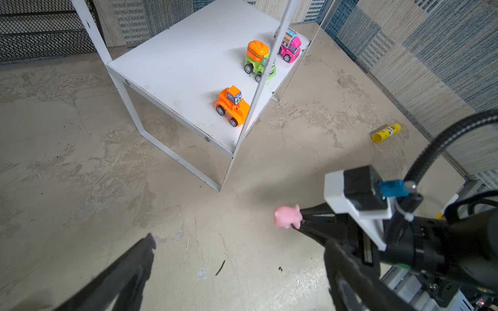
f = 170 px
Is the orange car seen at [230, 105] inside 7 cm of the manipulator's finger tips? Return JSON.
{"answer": false}
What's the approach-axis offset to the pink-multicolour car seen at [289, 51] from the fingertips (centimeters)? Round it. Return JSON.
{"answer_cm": 26}
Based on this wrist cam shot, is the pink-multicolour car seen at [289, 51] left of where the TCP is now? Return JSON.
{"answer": false}
